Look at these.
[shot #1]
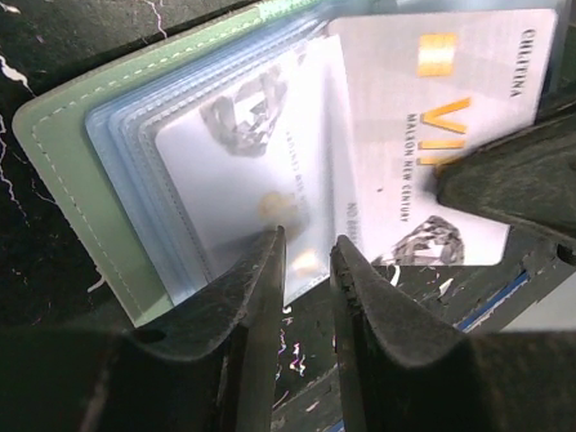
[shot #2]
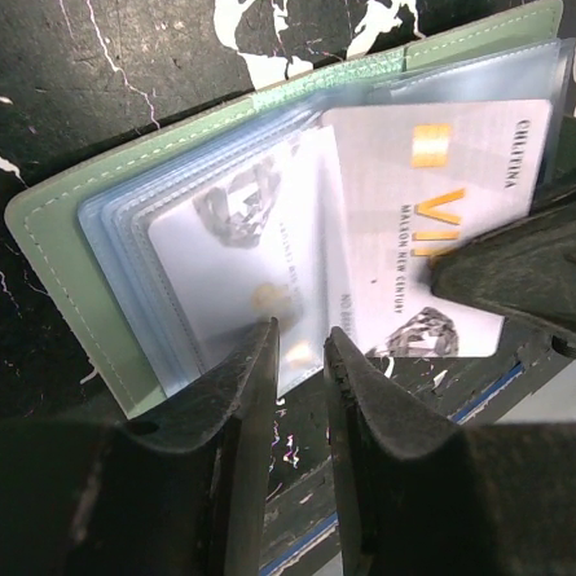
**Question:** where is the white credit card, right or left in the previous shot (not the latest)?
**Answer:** right

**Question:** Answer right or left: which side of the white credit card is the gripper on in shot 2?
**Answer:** left

